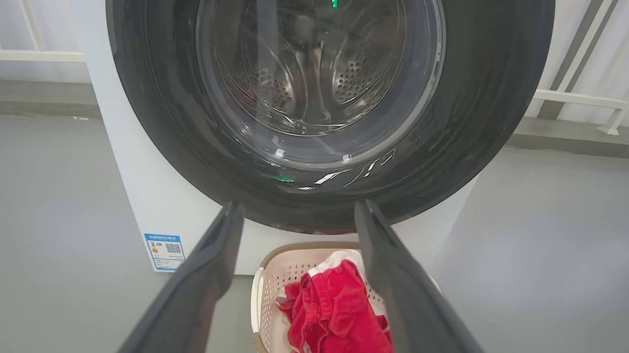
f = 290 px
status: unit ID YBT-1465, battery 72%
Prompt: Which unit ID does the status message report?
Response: YBT-1465

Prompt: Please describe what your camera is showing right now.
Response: Two dark gripper fingers reach toward a light-coloured basket holding red and white fabric, in front of a white front-loading washing machine with a large dark round door.

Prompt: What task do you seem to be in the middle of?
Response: Loading or unloading laundry

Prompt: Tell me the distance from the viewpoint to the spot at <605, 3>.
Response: around 1.232 m

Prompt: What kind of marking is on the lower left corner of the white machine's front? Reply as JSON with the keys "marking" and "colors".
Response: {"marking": "rectangular printed label", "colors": ["blue", "white"]}

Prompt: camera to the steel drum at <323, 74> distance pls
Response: around 0.434 m

